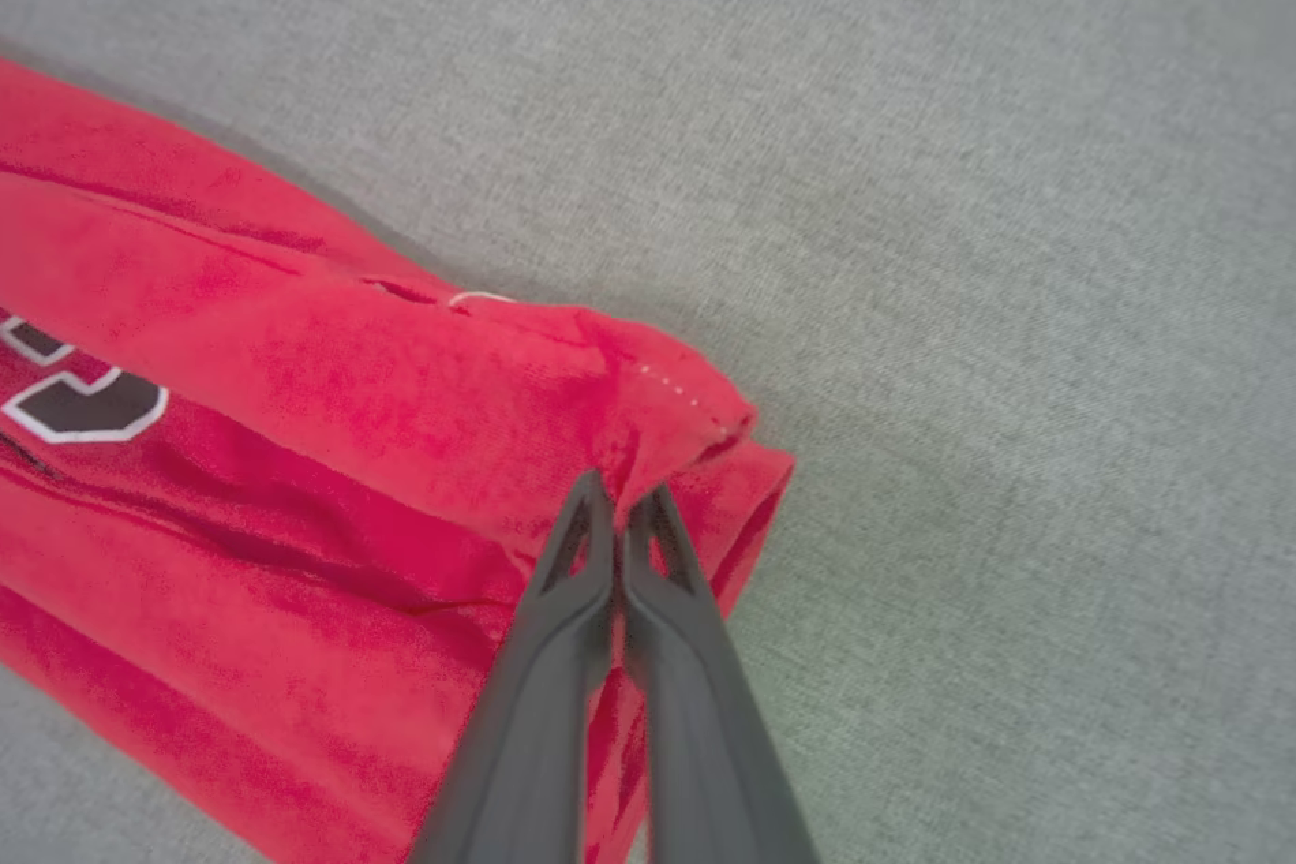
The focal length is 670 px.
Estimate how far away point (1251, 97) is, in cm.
18.4
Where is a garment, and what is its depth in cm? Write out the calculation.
Location: (190, 427)
Edges: (22, 675), (271, 173)
Apparent size = sqrt((271 - 22)^2 + (675 - 173)^2) = 560 px
True size: about 13.2 cm
Depth = focal length * true size / apparent size = 670 * 13.2 / 560 = 15.8 cm
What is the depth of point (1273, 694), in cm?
14.9
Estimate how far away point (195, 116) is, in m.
0.18
